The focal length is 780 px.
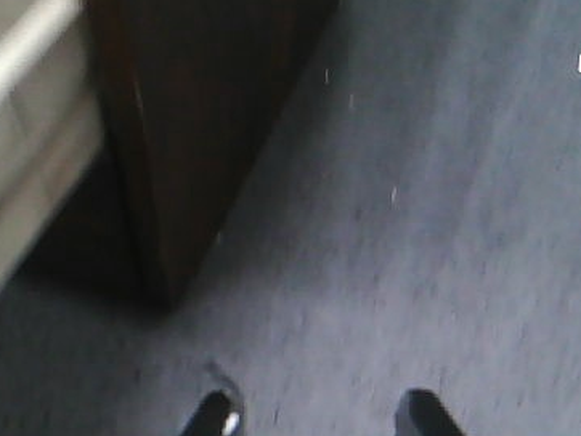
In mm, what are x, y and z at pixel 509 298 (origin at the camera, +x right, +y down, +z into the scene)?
(105, 39, 373)

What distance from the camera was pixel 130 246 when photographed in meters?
0.321

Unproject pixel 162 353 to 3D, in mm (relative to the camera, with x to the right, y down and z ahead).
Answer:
(-56, 60, 350)

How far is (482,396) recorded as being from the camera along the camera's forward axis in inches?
13.47

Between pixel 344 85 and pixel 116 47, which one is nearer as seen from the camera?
pixel 116 47

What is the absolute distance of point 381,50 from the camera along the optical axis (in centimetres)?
47.8

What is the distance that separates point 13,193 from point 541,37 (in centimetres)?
36.9

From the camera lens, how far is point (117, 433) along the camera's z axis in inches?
12.92

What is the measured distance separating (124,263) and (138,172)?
0.067 metres

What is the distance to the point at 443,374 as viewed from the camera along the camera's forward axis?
0.348 m

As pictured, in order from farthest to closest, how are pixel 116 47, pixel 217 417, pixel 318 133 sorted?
1. pixel 318 133
2. pixel 116 47
3. pixel 217 417

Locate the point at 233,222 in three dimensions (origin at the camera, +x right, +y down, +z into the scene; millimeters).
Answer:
(-28, 2, 395)

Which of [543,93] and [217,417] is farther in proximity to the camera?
[543,93]

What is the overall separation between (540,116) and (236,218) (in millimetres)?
188

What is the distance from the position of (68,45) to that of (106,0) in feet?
0.056

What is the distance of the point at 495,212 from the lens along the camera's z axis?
40.5 cm

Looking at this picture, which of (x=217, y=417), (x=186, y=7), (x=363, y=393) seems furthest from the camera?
(x=363, y=393)

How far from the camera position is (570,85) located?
46.6 cm

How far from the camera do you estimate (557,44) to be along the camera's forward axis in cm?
48.8

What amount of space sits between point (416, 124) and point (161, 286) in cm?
18.1

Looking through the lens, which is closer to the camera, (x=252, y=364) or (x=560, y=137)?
(x=252, y=364)

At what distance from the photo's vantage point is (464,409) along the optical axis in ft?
1.110

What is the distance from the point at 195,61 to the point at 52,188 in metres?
0.071
